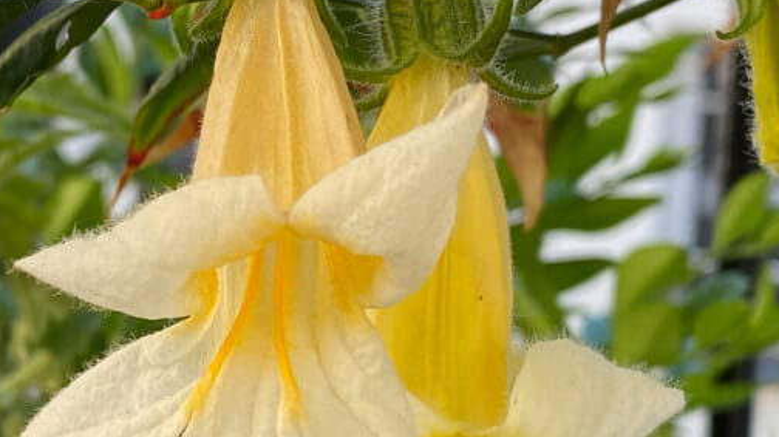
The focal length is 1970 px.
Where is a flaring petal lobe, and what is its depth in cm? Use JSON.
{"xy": [161, 247], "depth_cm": 18.0}
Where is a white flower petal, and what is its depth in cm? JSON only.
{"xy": [359, 416], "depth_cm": 18.8}
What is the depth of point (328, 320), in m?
0.196
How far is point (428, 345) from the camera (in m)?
0.213
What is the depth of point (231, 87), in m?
0.205
